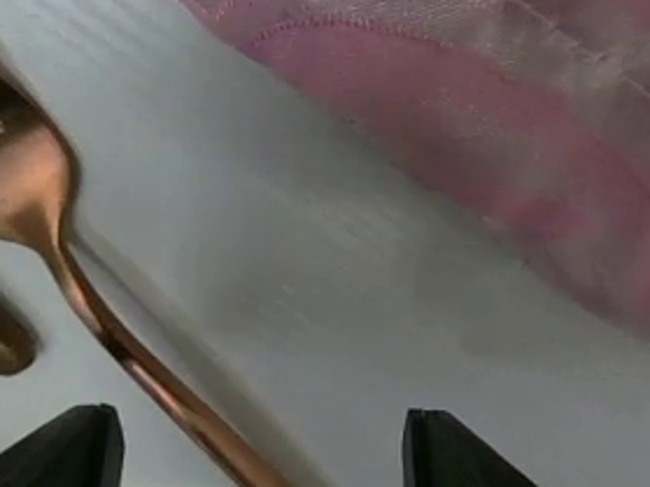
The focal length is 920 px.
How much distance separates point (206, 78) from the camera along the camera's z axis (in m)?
0.139

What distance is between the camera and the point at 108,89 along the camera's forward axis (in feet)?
0.464

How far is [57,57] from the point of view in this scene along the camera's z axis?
0.139 meters

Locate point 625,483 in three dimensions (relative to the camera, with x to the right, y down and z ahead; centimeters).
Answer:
(5.9, 4.7, 17.7)

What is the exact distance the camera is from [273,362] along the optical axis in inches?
6.64

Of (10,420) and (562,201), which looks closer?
(562,201)

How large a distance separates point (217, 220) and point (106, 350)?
36mm

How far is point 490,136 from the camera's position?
12.8 cm

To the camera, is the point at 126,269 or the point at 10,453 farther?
the point at 126,269

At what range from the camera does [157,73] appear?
0.139m

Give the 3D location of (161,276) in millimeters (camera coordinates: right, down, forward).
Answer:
(-29, 6, 160)

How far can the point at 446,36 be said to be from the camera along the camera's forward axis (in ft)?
0.391

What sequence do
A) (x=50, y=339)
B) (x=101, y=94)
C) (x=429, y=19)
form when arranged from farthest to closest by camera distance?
(x=50, y=339) > (x=101, y=94) > (x=429, y=19)

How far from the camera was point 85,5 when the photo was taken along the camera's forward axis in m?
0.134

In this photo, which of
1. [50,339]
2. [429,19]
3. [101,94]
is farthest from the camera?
[50,339]

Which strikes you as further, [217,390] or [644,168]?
[217,390]

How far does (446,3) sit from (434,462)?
0.204ft

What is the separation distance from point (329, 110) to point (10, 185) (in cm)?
5.6

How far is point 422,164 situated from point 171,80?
0.040 m

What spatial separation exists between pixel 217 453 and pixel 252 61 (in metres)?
0.080

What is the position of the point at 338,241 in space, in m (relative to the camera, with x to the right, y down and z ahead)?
(0.002, 0.000, 0.153)

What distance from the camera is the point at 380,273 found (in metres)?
0.156

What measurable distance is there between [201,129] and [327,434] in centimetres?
6.8
